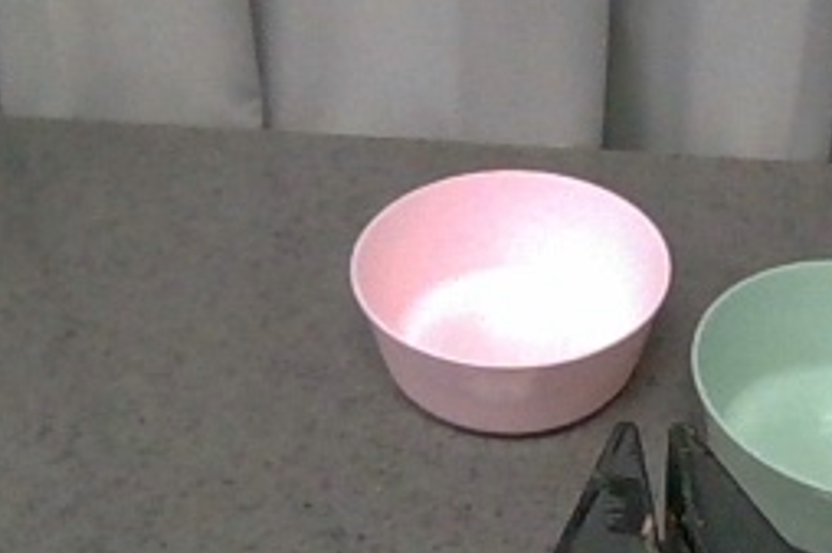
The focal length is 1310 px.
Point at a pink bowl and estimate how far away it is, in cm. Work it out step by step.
Position in the image: (506, 289)
Opposite edges: (358, 302), (660, 302)
Size in pixels = 660 - 358 = 302 px
Actual size ≈ 11.4 cm
Distance from the camera = focal length × actual size / size in pixels = 1310 × 11.4 / 302 = 49.5 cm
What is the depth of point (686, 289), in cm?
55.3
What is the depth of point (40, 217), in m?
0.598
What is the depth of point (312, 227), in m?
0.588
